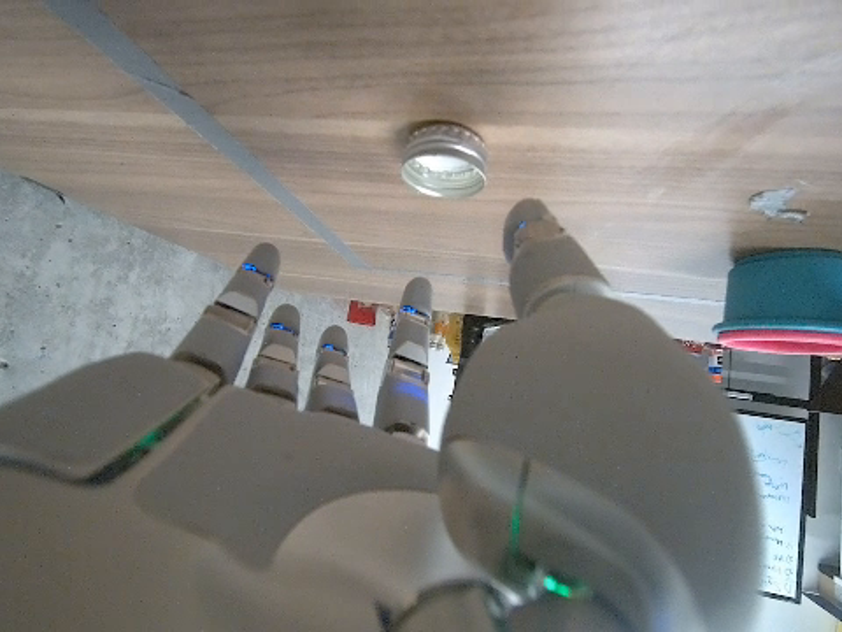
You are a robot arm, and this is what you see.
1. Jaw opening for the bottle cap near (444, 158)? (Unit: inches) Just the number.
1.4
